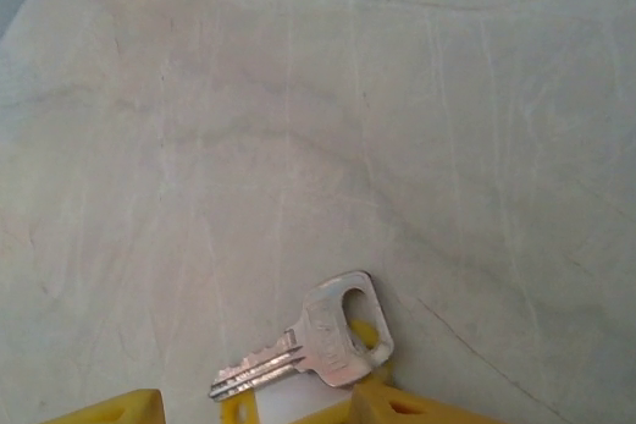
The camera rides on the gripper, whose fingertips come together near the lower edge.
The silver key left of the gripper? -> no
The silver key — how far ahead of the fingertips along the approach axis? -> approx. 0.9 inches
